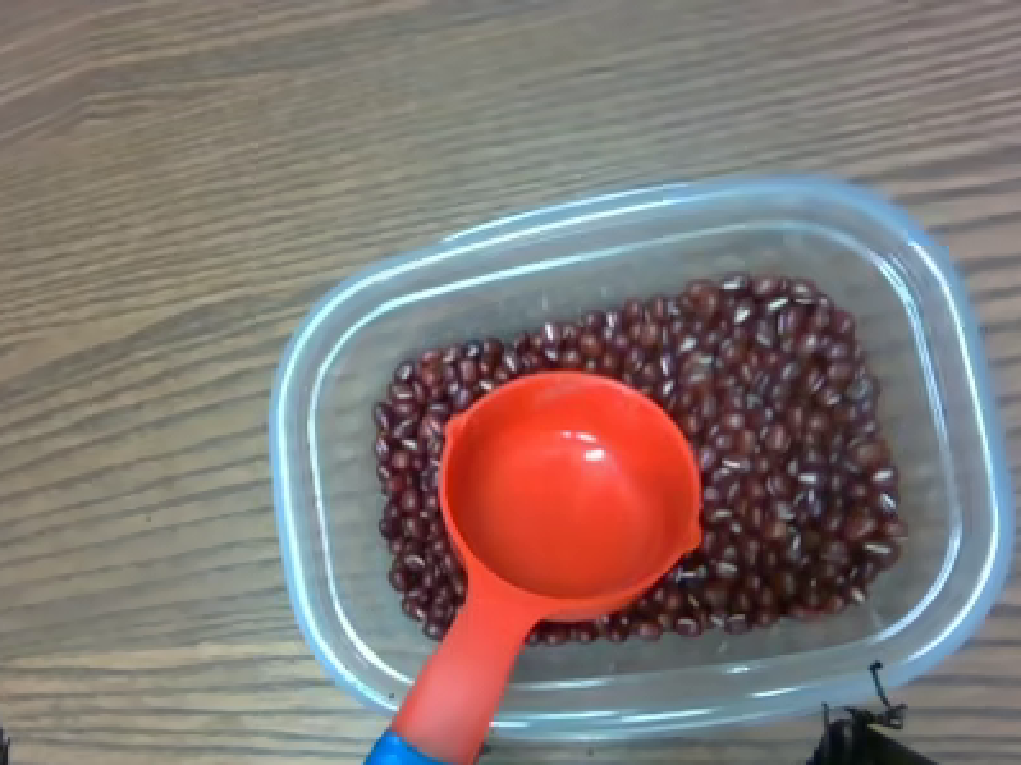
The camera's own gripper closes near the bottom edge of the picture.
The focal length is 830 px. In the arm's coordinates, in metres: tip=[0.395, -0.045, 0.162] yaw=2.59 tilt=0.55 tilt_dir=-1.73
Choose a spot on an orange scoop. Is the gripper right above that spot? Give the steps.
Orange scoop: pixel (566, 459)
Where the gripper would land: (511, 641)
Offset right in the image ≈ 0.010 m
Offset up in the image ≈ 0.044 m
Image right, in the arm's axes = (cos(yaw), sin(yaw)) = (cos(2.59), sin(2.59)) = (-0.852, 0.524)
Image up, in the arm's axes = (-sin(yaw), cos(yaw)) = (-0.524, -0.852)
Move = offset right × image right + offset up × image up = 0.010 × (-0.852, 0.524) + 0.044 × (-0.524, -0.852) = (-0.032, -0.032) m
Goal = tip + move = (0.395, -0.045) + (-0.032, -0.032) = (0.363, -0.077) m
Length of the move = √((-0.032)² + (-0.032)²) = 0.045 m
Lined up (within 0.02 m)? 0.045 ≥ 0.02, so no
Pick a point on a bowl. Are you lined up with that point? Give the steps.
Bowl: pixel (584, 254)
Where the gripper would land: (511, 641)
Offset right in the image ≈ 0.017 m
Offset up in the image ≈ 0.091 m
Image right, in the arm's axes = (cos(yaw), sin(yaw)) = (cos(2.59), sin(2.59)) = (-0.852, 0.524)
Image up, in the arm's axes = (-sin(yaw), cos(yaw)) = (-0.524, -0.852)
Move = offset right × image right + offset up × image up = 0.017 × (-0.852, 0.524) + 0.091 × (-0.524, -0.852) = (-0.062, -0.069) m
Goal = tip + move = (0.395, -0.045) + (-0.062, -0.069) = (0.333, -0.114) m
Length of the move = √((-0.062)² + (-0.069)²) = 0.093 m
Lined up (within 0.02 m)? 0.093 ≥ 0.02, so no
